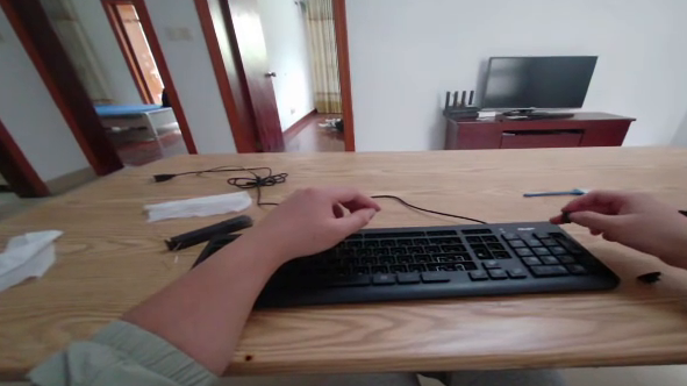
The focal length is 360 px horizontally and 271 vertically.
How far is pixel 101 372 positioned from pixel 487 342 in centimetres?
25.7

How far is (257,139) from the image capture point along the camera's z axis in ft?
10.493

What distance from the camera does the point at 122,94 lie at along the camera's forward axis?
705.7 centimetres

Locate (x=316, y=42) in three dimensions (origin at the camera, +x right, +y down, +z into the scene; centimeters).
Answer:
(-34.3, -279.7, 555.3)

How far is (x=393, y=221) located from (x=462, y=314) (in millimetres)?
212

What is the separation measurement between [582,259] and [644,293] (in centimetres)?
6.4

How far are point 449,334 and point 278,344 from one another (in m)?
0.139

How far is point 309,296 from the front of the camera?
1.077 feet

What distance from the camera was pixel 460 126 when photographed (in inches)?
91.09

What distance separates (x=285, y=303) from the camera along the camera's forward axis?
32.3cm

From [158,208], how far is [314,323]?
40.1 cm

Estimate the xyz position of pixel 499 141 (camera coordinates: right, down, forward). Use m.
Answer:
(1.031, -0.441, 2.321)

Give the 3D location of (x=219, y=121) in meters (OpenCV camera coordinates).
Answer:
(-0.887, -0.663, 2.822)

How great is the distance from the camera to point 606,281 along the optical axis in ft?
1.031

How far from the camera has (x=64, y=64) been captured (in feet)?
9.575

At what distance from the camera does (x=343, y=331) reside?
0.285m

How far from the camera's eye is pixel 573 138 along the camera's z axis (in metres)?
2.331
